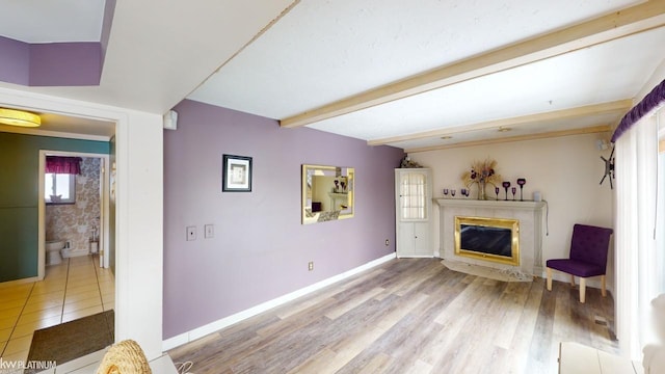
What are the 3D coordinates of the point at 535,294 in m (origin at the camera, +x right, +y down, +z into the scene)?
(2.78, 1.47, 3.33)

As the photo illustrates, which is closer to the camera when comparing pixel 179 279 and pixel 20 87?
pixel 20 87

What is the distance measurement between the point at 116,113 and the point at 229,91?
0.83 m

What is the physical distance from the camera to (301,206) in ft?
11.0

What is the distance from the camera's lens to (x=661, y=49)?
58.9 inches

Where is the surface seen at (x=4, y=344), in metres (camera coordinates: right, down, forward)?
(-2.95, 1.41, 2.19)

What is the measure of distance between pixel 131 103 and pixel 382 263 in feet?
14.3

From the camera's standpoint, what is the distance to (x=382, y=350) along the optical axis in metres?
2.22

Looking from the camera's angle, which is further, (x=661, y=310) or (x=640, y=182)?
(x=640, y=182)

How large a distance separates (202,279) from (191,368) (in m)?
0.72

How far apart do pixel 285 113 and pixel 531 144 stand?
13.3 ft

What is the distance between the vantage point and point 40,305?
2924 millimetres

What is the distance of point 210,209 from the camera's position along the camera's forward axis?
2.48m

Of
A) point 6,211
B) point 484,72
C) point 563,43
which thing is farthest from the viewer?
point 6,211

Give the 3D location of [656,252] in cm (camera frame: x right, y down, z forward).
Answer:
(226, 46, 170)

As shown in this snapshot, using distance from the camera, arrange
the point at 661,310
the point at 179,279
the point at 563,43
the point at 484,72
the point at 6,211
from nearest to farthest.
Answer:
the point at 661,310
the point at 563,43
the point at 484,72
the point at 179,279
the point at 6,211

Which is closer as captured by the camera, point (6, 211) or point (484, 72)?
point (484, 72)

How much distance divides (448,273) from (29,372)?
4.84m

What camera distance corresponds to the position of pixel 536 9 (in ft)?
3.83

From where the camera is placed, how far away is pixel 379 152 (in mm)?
4766

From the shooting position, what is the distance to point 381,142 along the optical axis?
432 centimetres

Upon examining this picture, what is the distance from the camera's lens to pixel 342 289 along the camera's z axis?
353cm

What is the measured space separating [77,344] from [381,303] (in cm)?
311
